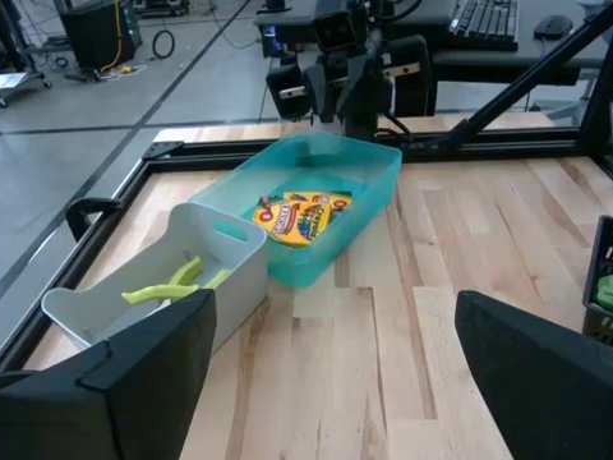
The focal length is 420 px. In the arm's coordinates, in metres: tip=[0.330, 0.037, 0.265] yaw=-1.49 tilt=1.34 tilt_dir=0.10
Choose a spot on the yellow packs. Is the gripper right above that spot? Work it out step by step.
Yellow packs: at (302, 214)
Where the gripper would land: below the picture
Gap right in the picture ≈ -0.026 m
Gap up in the picture ≈ 0.399 m
Picture right, in the arm's axes = (cos(yaw), sin(yaw)) = (cos(-1.49), sin(-1.49)) = (0.081, -0.997)
Picture up, in the arm's axes = (-sin(yaw), cos(yaw)) = (0.997, 0.081)
Move = gap right × picture right + gap up × picture up = -0.026 × (0.081, -0.997) + 0.399 × (0.997, 0.081) = (0.396, 0.058) m
New position = tip + move = (0.330, 0.037) + (0.396, 0.058) = (0.726, 0.095) m
Length of the move = √(0.396² + 0.058²) = 0.400 m
Lined up (within 0.02 m)? 0.400 ≥ 0.02, so no
